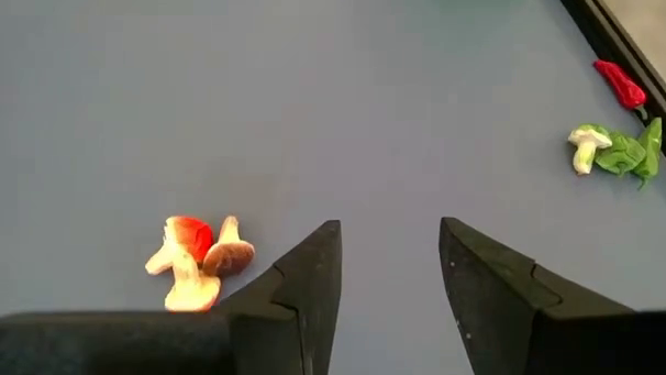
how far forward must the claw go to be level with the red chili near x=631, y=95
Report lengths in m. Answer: Close to 0.195 meters.
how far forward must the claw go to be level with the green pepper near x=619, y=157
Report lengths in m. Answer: Close to 0.145 meters.
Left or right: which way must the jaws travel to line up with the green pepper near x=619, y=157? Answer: My answer: right.
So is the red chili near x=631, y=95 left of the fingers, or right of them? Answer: My answer: right.
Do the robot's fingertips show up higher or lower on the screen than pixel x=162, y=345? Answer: The robot's fingertips are higher in the image.
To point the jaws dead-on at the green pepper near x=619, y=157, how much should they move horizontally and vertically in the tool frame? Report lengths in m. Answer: You'd move 0.180 meters to the right and 0.020 meters down.
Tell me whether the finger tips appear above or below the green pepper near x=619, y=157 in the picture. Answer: The finger tips appear below the green pepper near x=619, y=157 in the picture.
